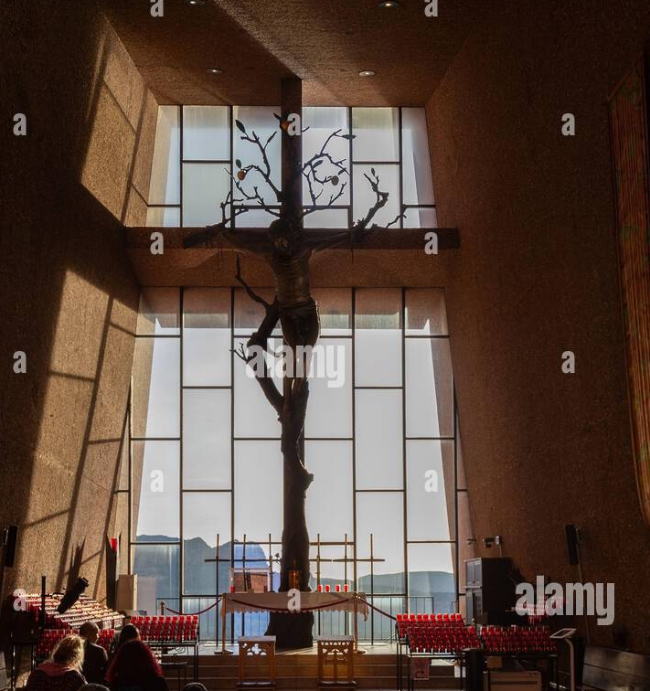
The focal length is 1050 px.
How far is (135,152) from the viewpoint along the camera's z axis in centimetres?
1653

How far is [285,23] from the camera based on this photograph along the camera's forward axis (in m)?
14.5

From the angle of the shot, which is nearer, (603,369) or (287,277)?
(603,369)

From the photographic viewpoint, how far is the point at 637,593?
28.6ft

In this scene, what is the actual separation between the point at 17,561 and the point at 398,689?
4337mm

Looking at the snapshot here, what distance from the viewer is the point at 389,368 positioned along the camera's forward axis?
57.4 feet

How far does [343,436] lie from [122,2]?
742 centimetres

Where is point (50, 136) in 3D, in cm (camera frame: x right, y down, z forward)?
(-307, -233, 1186)

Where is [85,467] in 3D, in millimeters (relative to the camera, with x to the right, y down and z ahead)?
(-3201, 1632, 13930)

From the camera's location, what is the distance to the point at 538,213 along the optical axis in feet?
38.2

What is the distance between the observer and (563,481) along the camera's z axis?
35.7ft

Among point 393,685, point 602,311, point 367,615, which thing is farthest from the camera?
point 367,615

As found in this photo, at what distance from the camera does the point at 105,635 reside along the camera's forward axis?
11480 mm

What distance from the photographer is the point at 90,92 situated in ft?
44.9

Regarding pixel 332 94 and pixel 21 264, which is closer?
pixel 21 264

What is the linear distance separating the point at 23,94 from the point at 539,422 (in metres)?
6.48

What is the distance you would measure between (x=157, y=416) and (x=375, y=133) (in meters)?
6.07

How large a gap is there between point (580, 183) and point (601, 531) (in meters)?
3.27

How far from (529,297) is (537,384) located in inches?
39.5

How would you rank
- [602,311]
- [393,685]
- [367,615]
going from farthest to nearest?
1. [367,615]
2. [393,685]
3. [602,311]

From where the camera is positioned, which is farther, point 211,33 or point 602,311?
point 211,33

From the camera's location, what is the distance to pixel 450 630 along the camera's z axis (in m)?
11.4

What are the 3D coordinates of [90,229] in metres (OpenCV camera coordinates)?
(-3.09, -1.51, 13.89)
